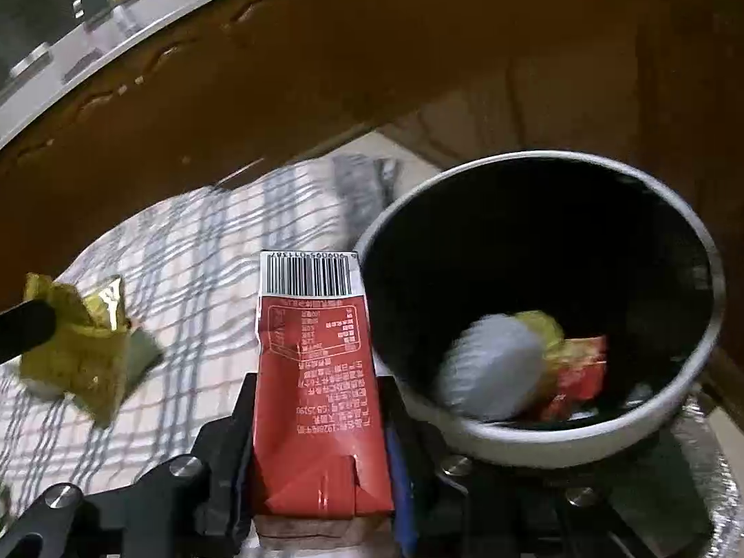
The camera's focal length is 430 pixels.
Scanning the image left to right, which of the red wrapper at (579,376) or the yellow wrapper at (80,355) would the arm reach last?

the red wrapper

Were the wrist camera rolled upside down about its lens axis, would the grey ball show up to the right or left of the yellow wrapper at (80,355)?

left

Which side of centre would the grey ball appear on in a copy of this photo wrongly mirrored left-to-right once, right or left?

left

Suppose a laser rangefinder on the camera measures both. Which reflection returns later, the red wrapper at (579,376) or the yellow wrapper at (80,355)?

the red wrapper

